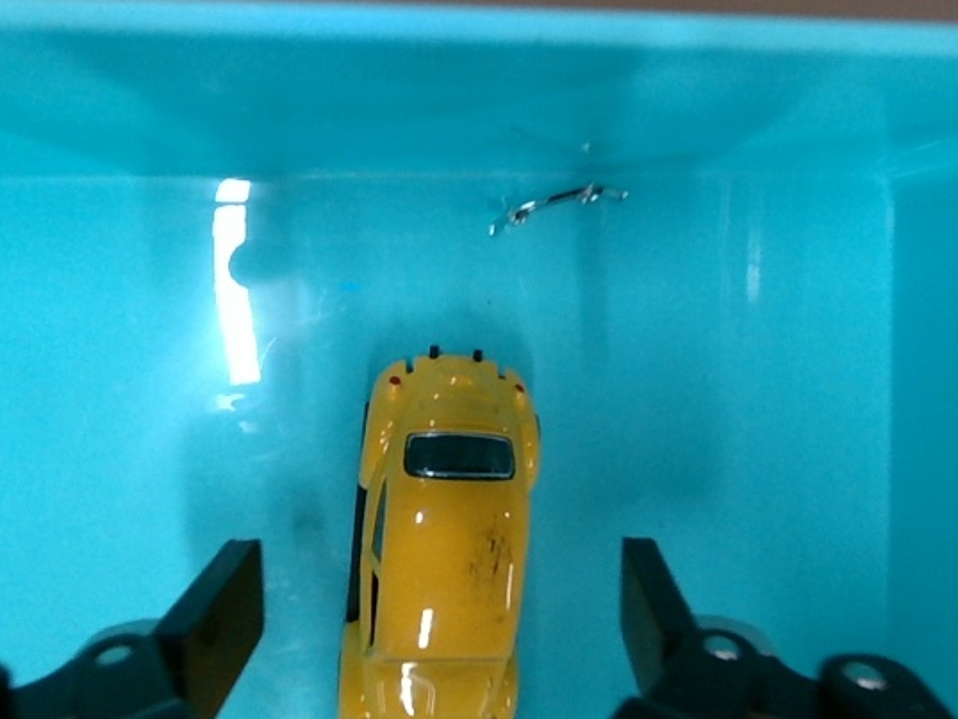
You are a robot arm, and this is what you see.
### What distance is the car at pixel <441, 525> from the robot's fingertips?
1.7 cm

